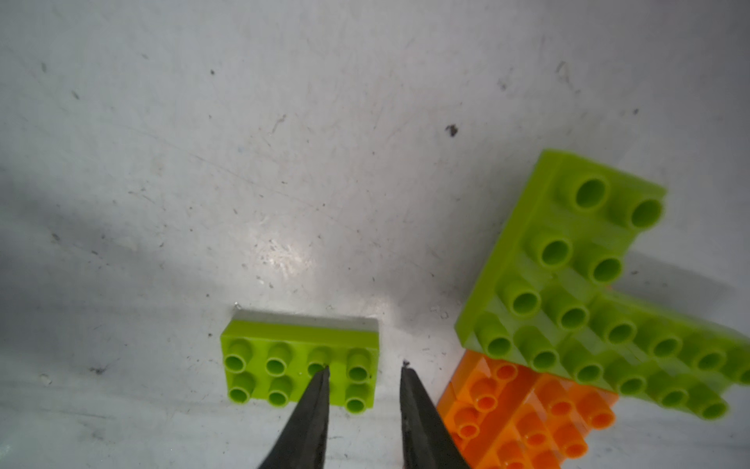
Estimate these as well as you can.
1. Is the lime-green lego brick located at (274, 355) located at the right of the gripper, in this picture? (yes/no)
no
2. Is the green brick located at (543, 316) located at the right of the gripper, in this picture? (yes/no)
yes
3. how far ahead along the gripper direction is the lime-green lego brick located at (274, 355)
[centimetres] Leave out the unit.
0.9
